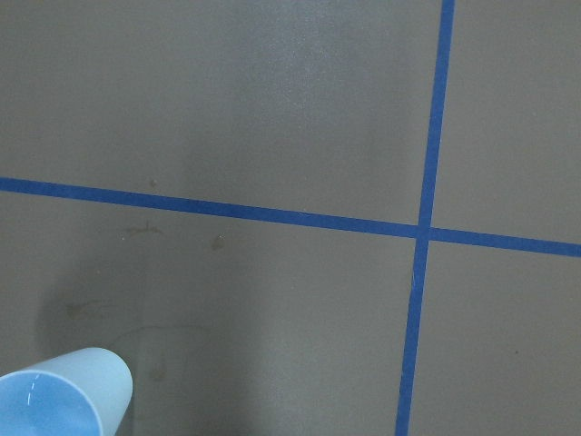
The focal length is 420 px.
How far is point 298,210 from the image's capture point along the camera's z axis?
318 millimetres

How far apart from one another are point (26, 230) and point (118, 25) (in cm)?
16.7

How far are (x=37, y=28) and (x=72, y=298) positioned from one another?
0.203 m

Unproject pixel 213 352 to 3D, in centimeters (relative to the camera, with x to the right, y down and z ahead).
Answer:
(-5.8, 10.2, 31.3)

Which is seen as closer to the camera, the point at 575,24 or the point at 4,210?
the point at 4,210

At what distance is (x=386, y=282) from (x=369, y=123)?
0.401ft

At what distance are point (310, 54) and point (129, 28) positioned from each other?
5.40 inches

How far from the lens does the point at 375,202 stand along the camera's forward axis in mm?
320

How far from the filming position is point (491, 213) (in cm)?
32.4

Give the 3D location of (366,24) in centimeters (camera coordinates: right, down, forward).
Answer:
(5.8, -14.7, 32.2)

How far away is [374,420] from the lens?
31.8 cm

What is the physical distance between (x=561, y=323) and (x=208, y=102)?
322mm

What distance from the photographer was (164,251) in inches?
12.31

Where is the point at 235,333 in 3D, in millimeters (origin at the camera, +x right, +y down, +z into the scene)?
(-41, 88, 314)

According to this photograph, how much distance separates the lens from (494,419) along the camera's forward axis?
0.322m

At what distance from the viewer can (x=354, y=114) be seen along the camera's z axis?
320mm

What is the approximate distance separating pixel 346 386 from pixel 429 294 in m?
0.094

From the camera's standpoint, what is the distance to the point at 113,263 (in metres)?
0.311

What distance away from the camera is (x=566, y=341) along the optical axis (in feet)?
1.069
